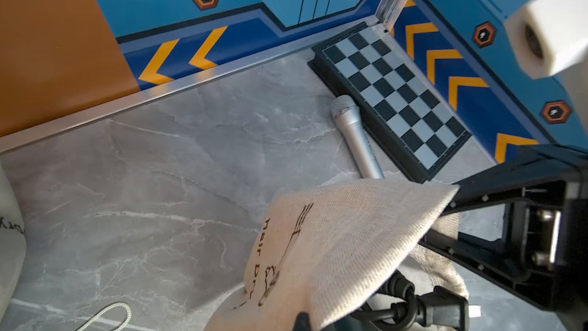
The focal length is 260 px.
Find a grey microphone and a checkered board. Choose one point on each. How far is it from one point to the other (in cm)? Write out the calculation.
Grey microphone: pixel (344, 109), depth: about 44.7 cm
Checkered board: pixel (413, 125), depth: about 48.2 cm
Offset across the image: about 13.5 cm
Depth offset = 48.2 - 44.7 = 3.5 cm
Straight-line distance = sqrt(offset across the image^2 + depth offset^2) = sqrt(13.5^2 + 3.5^2) = 13.9 cm
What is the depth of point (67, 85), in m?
0.36
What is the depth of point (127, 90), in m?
0.43
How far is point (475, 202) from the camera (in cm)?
13.4
